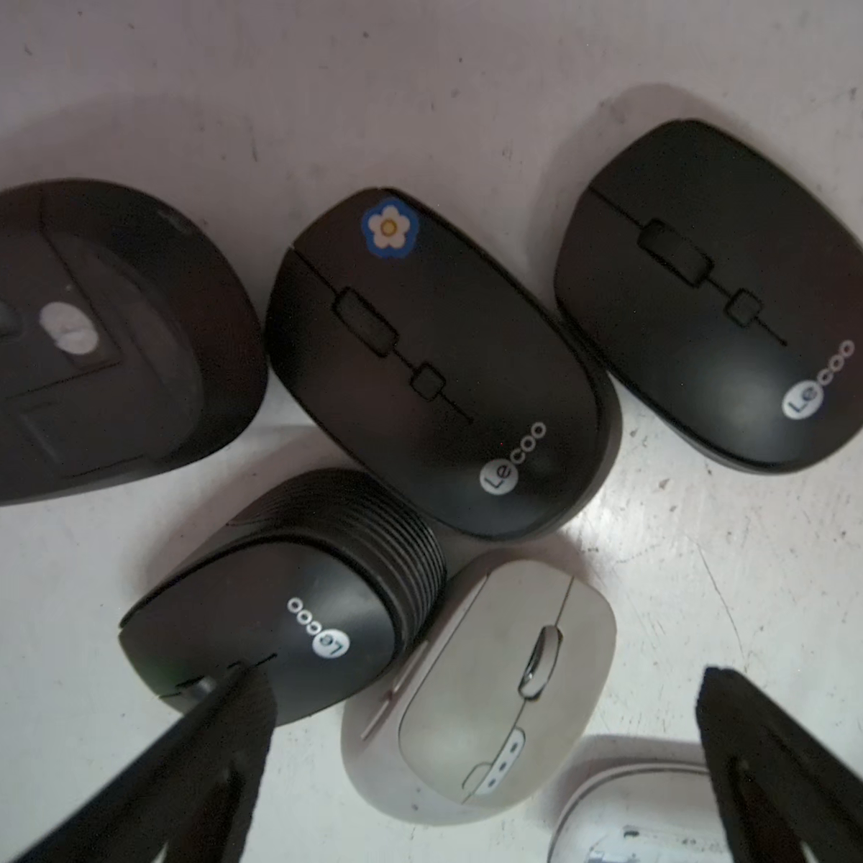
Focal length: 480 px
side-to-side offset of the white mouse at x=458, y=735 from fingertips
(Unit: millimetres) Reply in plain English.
The left-right offset of the white mouse at x=458, y=735 with respect to the end effector is 7 millimeters left.

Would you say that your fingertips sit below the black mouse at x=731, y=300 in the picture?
Yes.

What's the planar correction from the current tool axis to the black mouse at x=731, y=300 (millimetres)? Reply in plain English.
The in-plane displacement from the gripper axis to the black mouse at x=731, y=300 amounts to 58 millimeters right and 61 millimeters up.

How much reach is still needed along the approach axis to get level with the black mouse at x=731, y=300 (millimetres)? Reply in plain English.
Projected onto the approach axis, the distance from the fingertips to the black mouse at x=731, y=300 comes to 50 millimeters.

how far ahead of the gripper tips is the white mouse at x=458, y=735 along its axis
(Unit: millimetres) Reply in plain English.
For the fingertips to be even with the white mouse at x=458, y=735, the arm must advance 21 millimeters.

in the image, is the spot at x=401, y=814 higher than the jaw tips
No.

